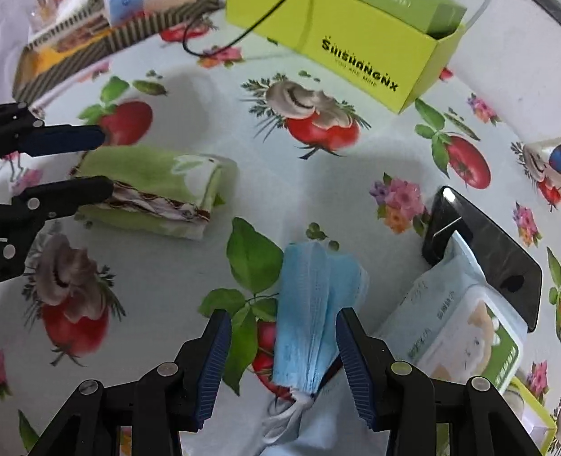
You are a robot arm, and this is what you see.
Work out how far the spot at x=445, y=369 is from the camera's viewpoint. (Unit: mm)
98 mm
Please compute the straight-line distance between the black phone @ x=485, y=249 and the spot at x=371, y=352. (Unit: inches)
7.2 in
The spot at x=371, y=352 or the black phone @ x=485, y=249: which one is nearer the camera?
The spot at x=371, y=352
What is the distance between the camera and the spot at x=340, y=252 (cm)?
18.7 cm
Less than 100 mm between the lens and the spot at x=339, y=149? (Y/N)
N
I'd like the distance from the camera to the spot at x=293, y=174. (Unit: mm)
208 mm
